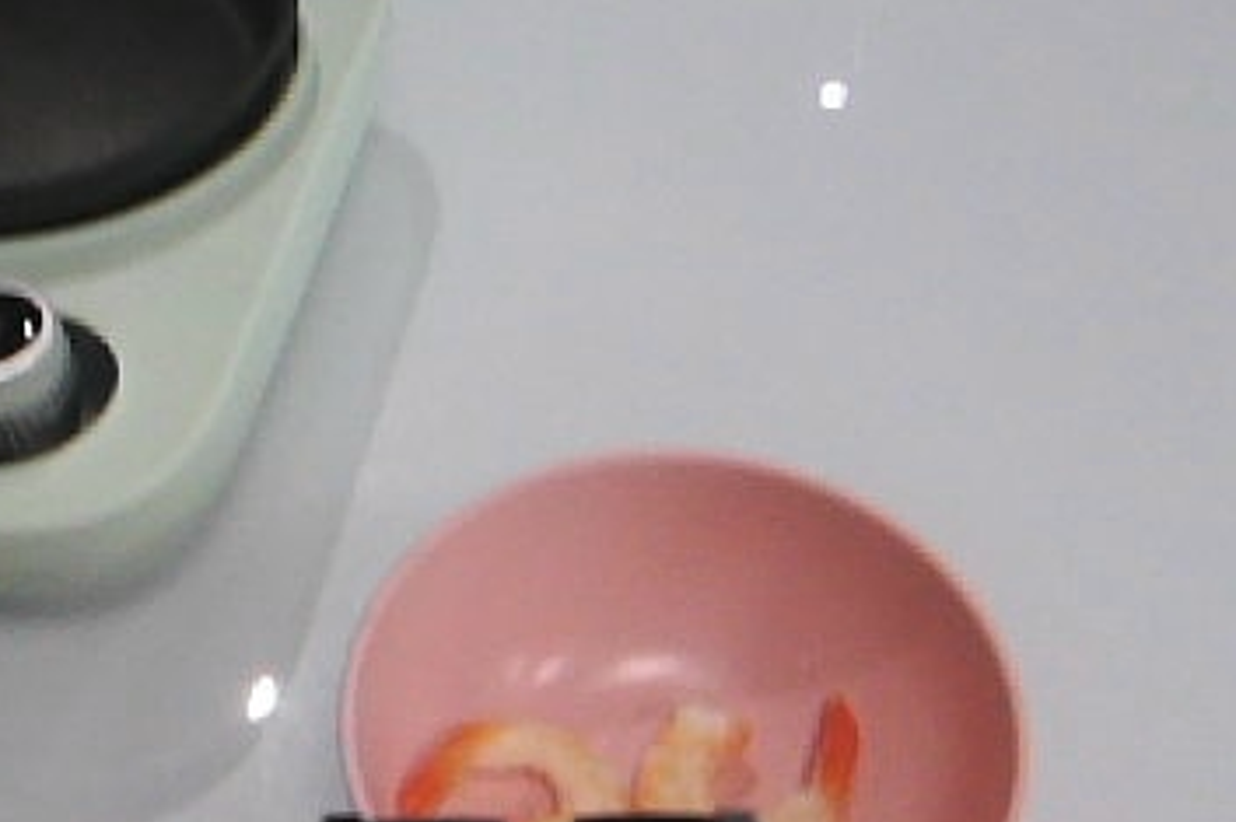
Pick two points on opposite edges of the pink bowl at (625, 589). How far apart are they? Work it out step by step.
Physical size ≈ 13.3 cm
Edge pixels: (385, 587), (1017, 773)
Size in pixels = sqrt((1017 - 385)^2 + (773 - 587)^2) = 659 px
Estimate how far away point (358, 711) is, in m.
0.340
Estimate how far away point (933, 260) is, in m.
0.516
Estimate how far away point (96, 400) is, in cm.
39.8
